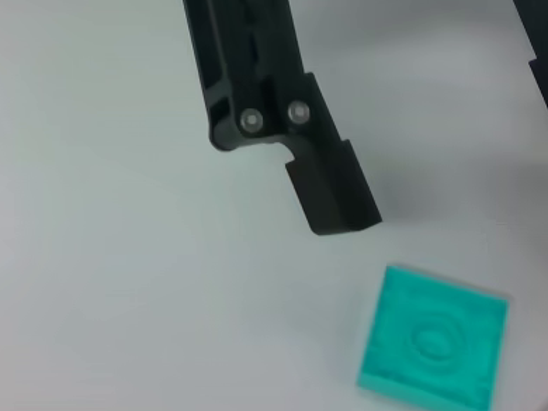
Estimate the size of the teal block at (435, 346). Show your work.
True size ≈ 3.3 cm
Edge pixels: (417, 407), (455, 284)
Apparent size = sqrt((455 - 417)^2 + (407 - 284)^2) = 129 px
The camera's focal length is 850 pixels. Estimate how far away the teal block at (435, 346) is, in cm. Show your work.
Depth = focal length * true size / apparent size = 850 * 3.3 / 129 = 21.7 cm
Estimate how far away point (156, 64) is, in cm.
27.9
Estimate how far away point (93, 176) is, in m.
0.26
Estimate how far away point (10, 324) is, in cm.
23.0
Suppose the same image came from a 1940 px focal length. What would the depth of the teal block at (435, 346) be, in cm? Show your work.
Depth = focal length * true size / apparent size = 1940 * 3.3 / 129 = 49.6 cm
